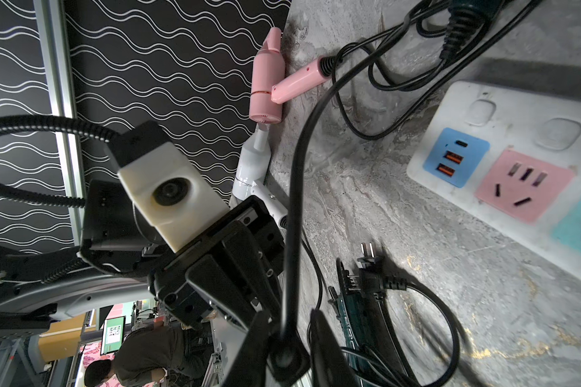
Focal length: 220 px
- How big is the gap between the gripper tips and the power strip near 541,185?
- Around 0.155 m
